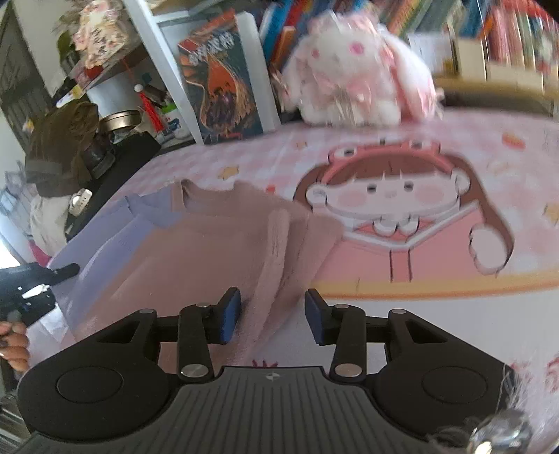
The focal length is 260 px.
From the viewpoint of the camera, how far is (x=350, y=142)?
0.315 m

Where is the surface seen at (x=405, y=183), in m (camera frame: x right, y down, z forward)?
(0.130, -0.048, 0.225)

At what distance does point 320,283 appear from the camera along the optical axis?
17.4cm

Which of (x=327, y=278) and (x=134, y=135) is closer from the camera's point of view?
(x=327, y=278)

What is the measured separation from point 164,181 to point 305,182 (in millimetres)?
291

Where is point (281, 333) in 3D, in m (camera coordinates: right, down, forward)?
(0.006, 0.059, 0.145)

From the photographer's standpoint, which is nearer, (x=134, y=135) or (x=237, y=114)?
(x=237, y=114)

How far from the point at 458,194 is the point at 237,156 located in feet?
1.053

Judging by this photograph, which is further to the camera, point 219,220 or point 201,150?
point 201,150

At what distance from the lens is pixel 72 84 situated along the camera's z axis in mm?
687

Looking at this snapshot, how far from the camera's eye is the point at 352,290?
0.169 metres

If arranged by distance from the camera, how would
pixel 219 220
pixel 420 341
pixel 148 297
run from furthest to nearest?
pixel 219 220
pixel 148 297
pixel 420 341

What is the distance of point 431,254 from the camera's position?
0.537ft

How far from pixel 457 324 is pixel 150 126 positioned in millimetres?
800

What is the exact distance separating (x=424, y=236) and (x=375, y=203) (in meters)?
0.059

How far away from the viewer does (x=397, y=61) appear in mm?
251

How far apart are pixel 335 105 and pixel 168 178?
12.45 inches

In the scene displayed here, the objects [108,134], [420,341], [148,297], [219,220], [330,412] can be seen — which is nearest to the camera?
[330,412]

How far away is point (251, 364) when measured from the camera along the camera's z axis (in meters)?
0.137

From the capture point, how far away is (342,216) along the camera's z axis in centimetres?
22.5

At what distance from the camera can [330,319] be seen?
0.093 m

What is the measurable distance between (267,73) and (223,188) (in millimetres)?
233

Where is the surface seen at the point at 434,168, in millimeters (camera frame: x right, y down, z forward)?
(168, -67, 226)
